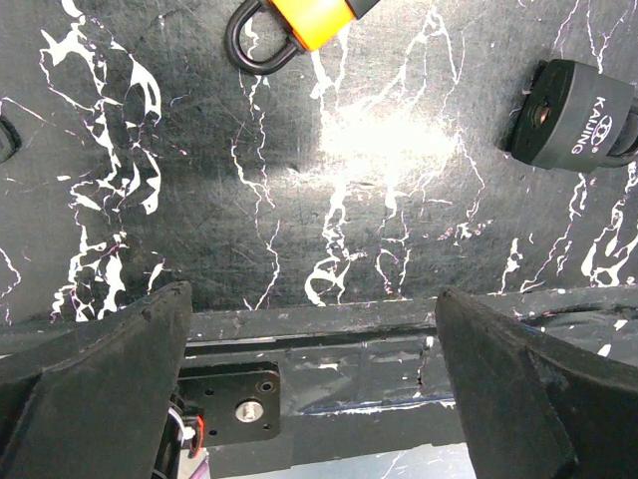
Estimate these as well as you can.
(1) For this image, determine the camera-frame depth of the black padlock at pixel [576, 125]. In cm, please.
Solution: 23.2 centimetres
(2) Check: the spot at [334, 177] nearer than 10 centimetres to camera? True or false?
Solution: false
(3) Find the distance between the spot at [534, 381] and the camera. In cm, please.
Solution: 8.3 centimetres
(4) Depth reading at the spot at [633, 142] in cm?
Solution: 26.8 centimetres
